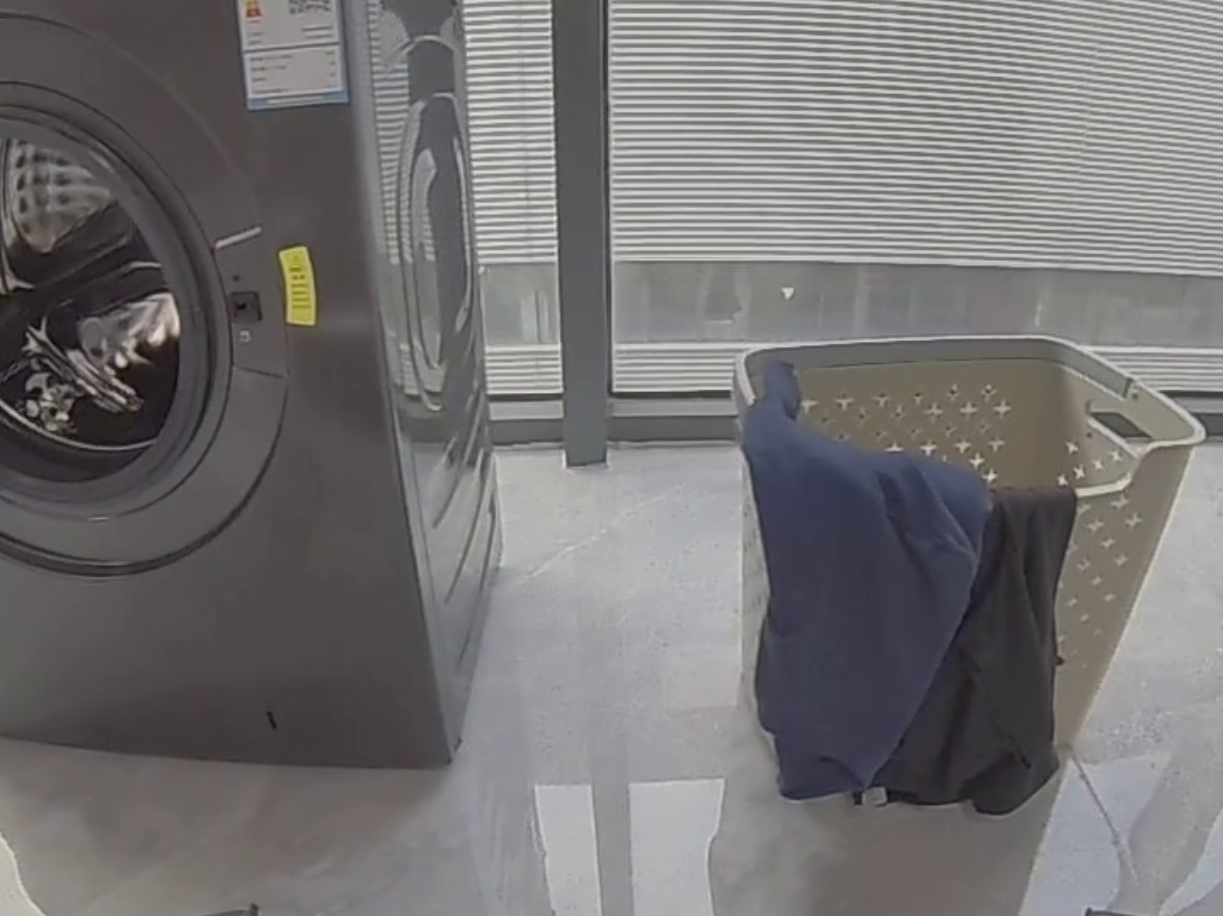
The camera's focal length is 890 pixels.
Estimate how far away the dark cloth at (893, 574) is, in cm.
61.7
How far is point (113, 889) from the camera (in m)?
0.668
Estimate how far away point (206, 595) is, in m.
0.696
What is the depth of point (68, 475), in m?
0.672
